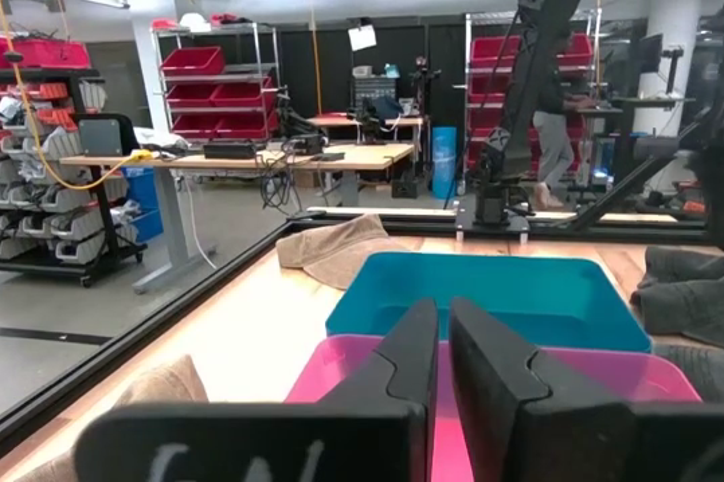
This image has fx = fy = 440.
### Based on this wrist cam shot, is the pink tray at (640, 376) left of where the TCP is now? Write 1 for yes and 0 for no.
0

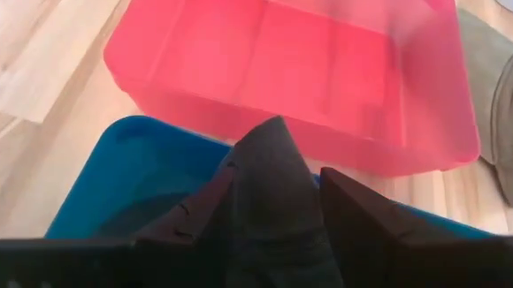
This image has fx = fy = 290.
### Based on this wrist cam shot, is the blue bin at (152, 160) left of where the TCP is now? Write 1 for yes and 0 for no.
1

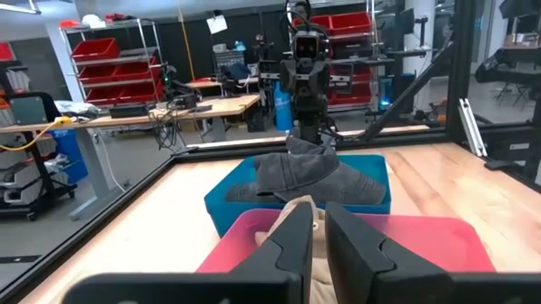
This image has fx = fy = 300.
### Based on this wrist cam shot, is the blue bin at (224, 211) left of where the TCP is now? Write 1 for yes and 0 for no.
1

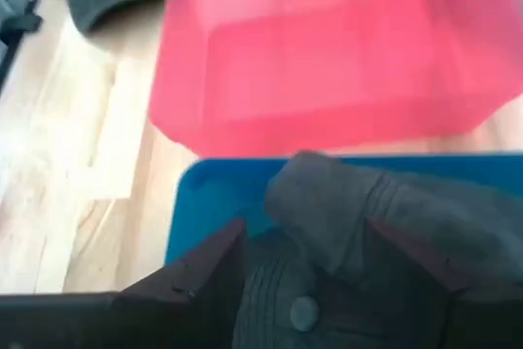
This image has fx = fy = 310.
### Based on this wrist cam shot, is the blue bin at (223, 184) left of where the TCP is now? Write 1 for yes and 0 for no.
1

